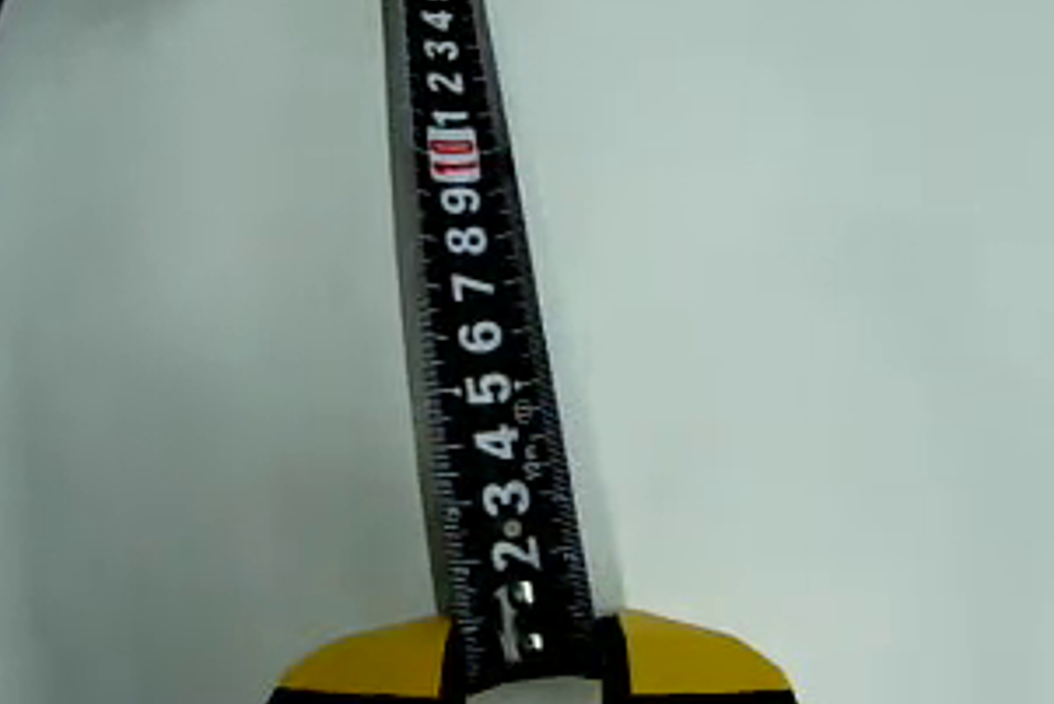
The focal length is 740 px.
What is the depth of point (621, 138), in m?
0.168
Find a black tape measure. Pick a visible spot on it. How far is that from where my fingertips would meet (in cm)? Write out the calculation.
Where the fingertips would meet: at (558, 589), depth ≈ 12.5 cm
Black tape measure: at (495, 457), depth ≈ 12.0 cm
Ahead = object depth - fingertip depth = 12.0 - 12.5 = -0.5 cm
Right of the fingertips ≈ -1.1 cm
Down from the fingertips ≈ -2.7 cm
Distance = √(ahead² + right² + down²) = √((-0.5)² + (-1.1)² + (-2.7)²) = 3.0 cm
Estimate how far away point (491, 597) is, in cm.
10.8
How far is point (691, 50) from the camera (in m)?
0.178
